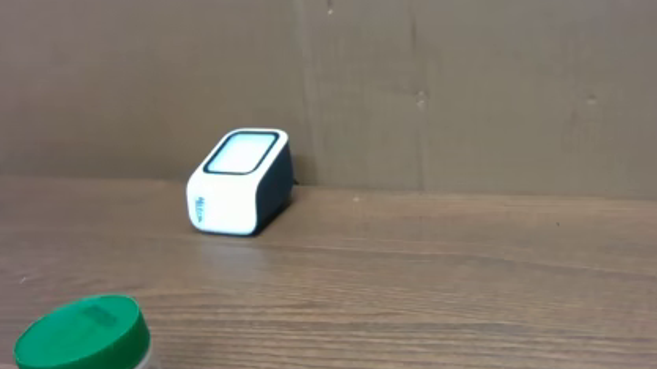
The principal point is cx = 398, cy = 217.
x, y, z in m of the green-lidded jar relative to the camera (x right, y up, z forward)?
(-0.173, -0.071, 0.278)
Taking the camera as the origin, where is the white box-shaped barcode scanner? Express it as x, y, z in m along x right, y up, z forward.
(-0.171, 0.034, 0.553)
